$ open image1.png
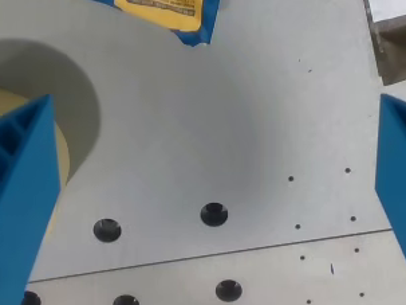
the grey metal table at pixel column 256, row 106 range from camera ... 0.489 m
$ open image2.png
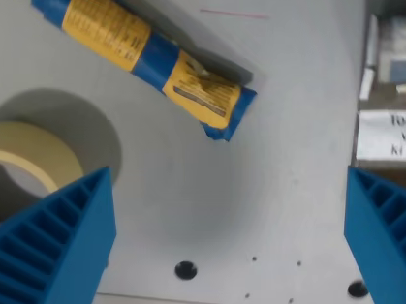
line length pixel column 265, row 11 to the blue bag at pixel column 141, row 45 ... 0.085 m
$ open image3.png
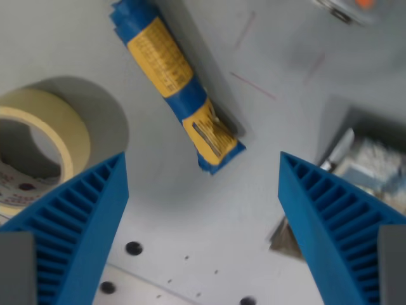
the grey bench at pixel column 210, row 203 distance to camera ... 0.372 m
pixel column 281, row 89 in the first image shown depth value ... 0.484 m
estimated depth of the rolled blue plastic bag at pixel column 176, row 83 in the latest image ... 0.289 m
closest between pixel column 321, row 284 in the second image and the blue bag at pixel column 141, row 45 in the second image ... The blue bag at pixel column 141, row 45 in the second image
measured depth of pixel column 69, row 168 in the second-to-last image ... 0.409 m
